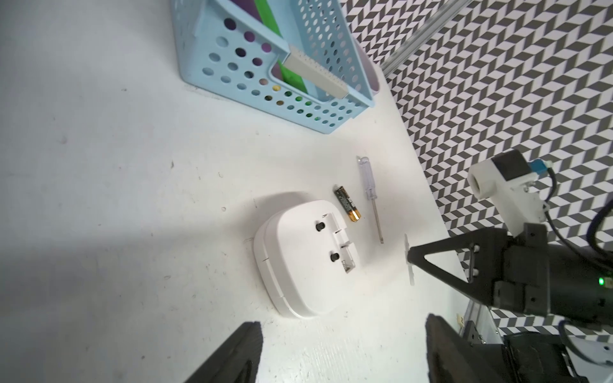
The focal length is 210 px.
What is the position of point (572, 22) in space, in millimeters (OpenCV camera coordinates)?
(565, -390, 487)

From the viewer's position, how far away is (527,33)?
53.5 cm

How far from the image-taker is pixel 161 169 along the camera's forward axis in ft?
0.522

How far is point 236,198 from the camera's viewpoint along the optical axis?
0.194m

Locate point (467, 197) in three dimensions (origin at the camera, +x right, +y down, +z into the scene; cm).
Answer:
(43.7, -1.8, 65.3)

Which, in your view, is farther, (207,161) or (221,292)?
(207,161)

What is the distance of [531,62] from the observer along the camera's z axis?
53.8 centimetres

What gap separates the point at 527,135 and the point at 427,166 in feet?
0.807

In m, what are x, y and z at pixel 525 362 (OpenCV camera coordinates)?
(0.308, 0.226, 0.324)

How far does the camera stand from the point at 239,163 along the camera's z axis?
0.209m

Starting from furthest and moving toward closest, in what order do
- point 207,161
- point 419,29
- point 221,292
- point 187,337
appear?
1. point 419,29
2. point 207,161
3. point 221,292
4. point 187,337

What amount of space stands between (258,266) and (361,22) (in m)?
0.662

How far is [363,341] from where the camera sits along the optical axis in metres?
0.245

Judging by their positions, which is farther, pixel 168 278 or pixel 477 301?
pixel 477 301

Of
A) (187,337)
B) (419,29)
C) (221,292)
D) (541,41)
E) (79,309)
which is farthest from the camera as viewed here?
(419,29)

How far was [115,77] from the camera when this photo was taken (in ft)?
0.523

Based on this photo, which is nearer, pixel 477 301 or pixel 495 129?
pixel 477 301

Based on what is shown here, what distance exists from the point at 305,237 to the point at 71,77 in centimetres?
19.0

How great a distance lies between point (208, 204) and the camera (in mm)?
175

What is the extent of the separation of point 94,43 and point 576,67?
2.750ft

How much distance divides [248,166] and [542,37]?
2.495ft

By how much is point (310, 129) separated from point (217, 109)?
13.6 cm

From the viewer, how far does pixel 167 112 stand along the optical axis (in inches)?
6.95
